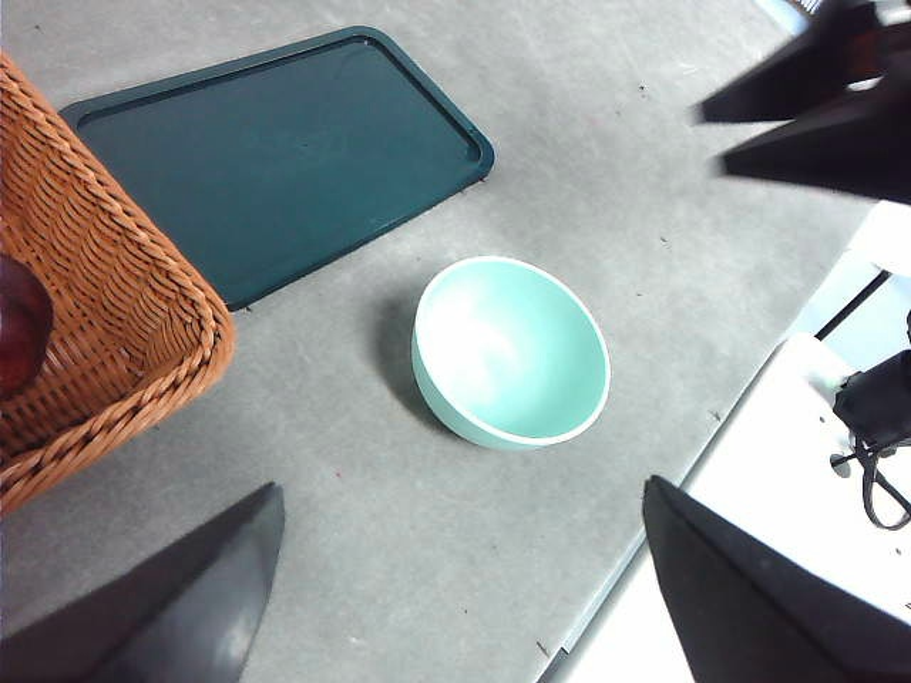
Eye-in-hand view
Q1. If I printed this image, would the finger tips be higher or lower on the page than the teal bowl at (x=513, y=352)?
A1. lower

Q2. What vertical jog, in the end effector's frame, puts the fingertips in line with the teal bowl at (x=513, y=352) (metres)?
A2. down by 0.087 metres

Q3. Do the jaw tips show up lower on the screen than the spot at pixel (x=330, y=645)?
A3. no

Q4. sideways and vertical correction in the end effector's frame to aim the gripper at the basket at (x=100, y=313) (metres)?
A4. left by 0.186 metres and down by 0.031 metres

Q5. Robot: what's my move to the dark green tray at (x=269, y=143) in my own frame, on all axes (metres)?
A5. left by 0.133 metres, up by 0.044 metres and forward by 0.351 metres

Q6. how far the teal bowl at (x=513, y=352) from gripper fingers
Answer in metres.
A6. roughly 0.313 metres

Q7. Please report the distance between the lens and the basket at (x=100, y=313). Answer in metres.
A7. roughly 0.329 metres

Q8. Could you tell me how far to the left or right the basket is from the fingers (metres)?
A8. left by 0.186 metres

